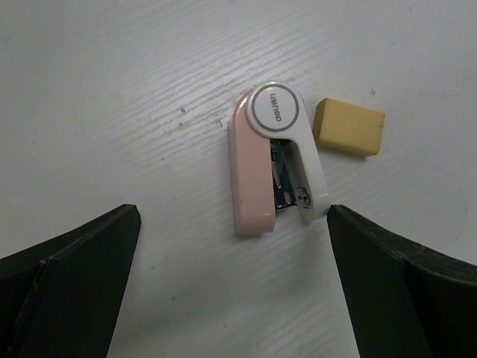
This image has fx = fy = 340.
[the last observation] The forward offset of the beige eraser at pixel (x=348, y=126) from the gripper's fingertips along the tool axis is 39 millimeters.
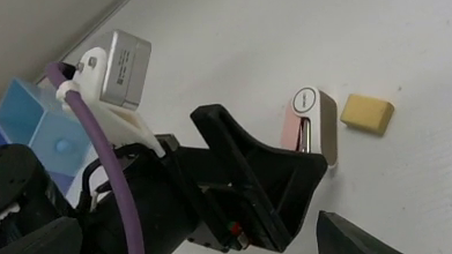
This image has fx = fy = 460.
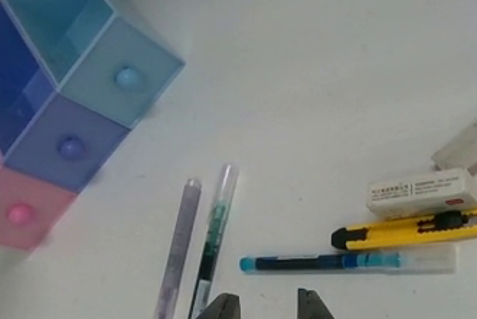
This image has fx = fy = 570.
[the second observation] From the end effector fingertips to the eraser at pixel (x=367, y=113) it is 219 millimeters.
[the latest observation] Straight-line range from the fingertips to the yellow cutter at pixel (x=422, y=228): 186 millimeters.
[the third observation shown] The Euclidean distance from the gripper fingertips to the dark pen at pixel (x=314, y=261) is 200 millimeters.
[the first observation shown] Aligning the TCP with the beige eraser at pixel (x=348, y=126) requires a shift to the right.
